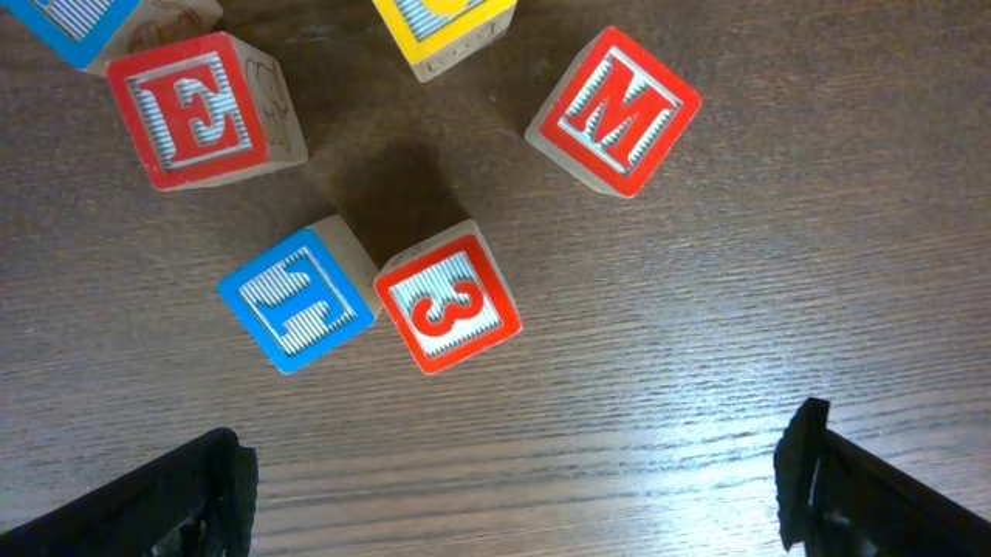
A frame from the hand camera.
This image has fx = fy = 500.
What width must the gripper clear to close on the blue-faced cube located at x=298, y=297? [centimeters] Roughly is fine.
4 centimeters.
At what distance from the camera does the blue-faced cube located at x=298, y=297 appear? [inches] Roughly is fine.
5 inches.
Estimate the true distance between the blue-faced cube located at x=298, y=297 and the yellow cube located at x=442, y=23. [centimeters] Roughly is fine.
8 centimeters.
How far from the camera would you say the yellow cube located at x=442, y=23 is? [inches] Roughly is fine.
5 inches.
